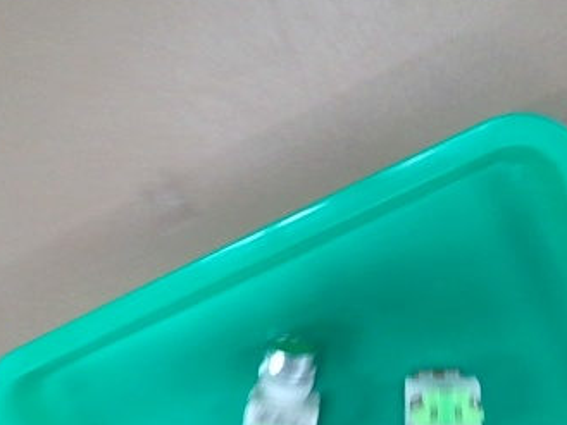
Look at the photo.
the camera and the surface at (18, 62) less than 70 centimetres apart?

yes

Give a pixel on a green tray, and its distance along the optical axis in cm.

(529, 248), 34 centimetres

